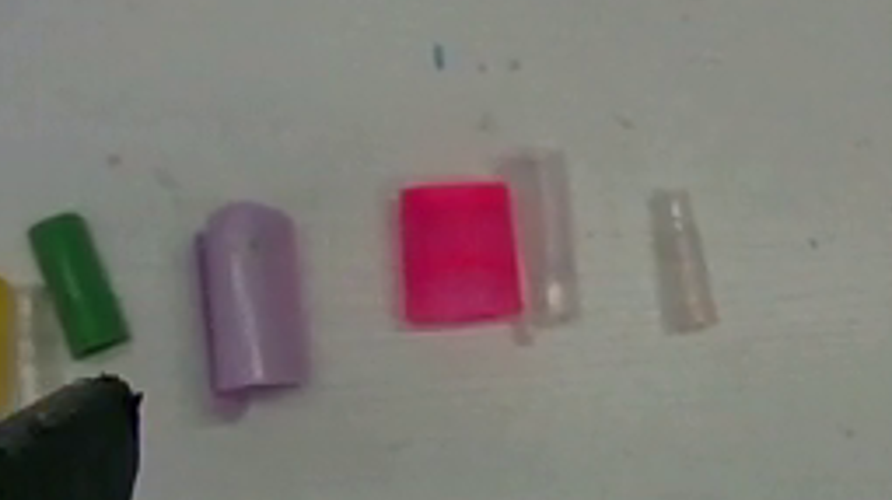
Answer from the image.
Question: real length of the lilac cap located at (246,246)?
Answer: It's 1.6 in long.

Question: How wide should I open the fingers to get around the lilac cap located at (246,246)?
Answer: About 0.8 in.

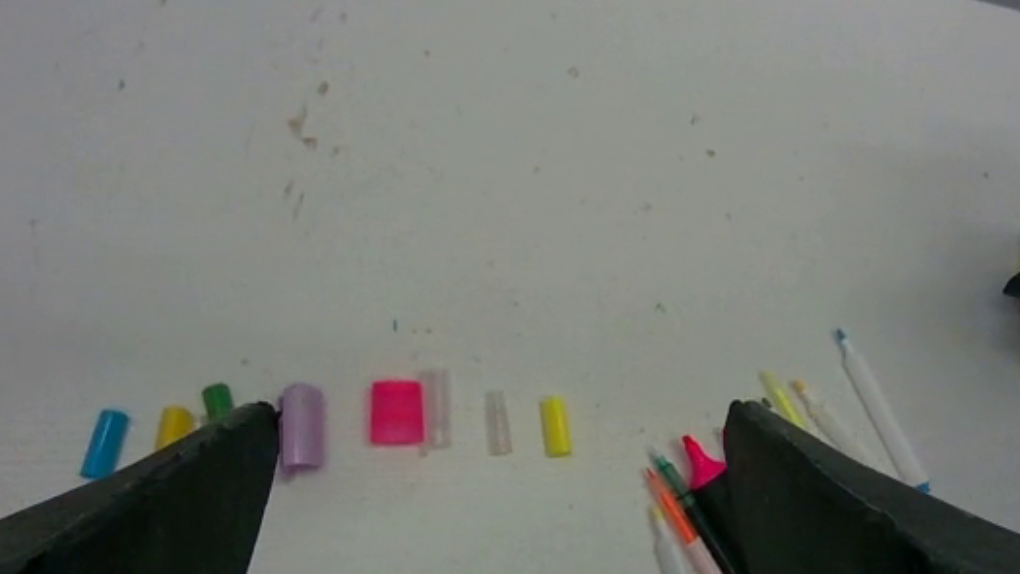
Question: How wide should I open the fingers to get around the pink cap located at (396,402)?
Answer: About 1.0 in.

